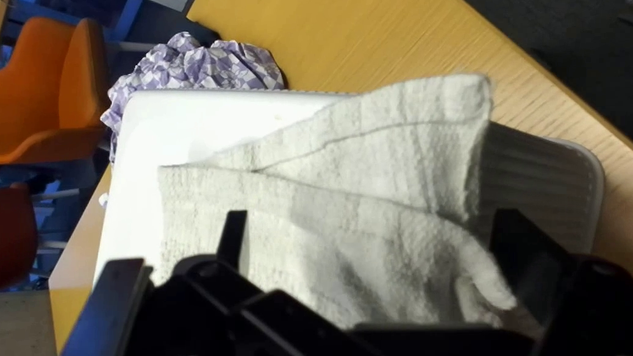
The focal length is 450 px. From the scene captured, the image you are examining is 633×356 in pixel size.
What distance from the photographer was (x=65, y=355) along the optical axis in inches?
3.25

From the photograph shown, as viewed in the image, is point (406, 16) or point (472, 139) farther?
point (406, 16)

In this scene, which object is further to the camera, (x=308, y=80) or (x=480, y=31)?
(x=308, y=80)

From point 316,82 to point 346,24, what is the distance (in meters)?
0.058

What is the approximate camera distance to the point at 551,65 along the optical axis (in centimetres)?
105.0

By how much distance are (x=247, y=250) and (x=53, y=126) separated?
7.214 feet

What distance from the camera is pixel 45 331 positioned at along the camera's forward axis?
85.2 centimetres

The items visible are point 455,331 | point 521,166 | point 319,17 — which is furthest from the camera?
point 319,17

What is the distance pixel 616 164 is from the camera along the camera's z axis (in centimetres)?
25.9

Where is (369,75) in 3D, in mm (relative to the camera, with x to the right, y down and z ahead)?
(44, -86, 382)

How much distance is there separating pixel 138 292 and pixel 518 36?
1190 millimetres

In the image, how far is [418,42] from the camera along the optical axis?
352 mm

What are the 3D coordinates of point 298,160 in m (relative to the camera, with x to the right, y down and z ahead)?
(-0.008, -0.008, 0.190)

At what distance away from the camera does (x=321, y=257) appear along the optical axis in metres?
0.169

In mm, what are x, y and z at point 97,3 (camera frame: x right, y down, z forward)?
(-1305, -1041, 2612)

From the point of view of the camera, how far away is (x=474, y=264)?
0.144 metres

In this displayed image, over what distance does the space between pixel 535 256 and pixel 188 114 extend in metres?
0.204

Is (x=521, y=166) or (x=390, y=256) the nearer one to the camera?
(x=390, y=256)

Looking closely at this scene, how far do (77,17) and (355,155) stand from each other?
298.2 centimetres

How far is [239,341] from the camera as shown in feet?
0.308

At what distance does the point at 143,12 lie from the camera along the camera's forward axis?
8.293 ft

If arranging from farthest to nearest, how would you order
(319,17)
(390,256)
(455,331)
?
(319,17) → (390,256) → (455,331)

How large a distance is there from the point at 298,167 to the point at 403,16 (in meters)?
0.227
